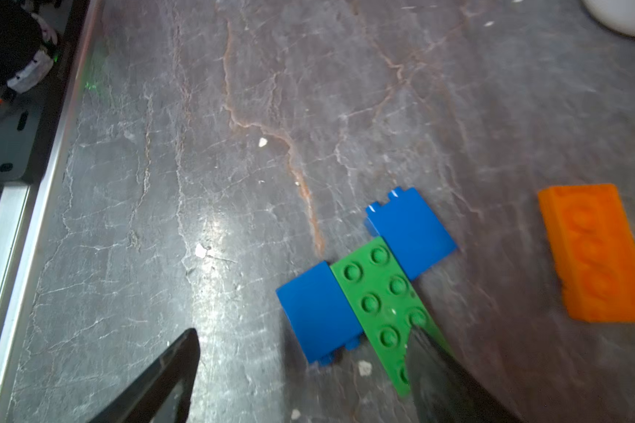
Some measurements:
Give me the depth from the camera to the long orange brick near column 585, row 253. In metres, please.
0.128 metres
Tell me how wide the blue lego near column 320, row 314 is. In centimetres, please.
3.1 centimetres
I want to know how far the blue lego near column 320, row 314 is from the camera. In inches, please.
5.1 inches
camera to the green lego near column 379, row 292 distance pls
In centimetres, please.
12.5 centimetres
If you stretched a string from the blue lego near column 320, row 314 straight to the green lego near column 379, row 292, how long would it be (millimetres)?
32 millimetres
